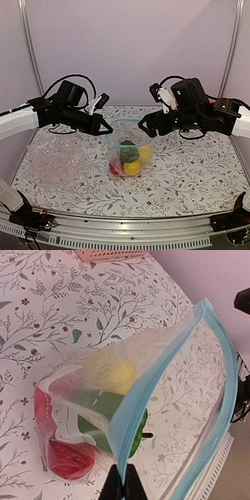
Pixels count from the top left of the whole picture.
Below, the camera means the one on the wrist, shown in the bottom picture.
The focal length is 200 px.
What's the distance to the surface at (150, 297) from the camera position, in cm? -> About 51.3 centimetres.
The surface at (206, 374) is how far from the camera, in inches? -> About 20.8 inches.
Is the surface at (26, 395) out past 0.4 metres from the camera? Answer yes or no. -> No.
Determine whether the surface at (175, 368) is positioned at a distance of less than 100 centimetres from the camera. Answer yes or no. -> Yes.
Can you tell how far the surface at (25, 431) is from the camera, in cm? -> About 26.6 centimetres.
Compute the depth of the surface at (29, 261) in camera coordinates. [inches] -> About 14.1 inches.
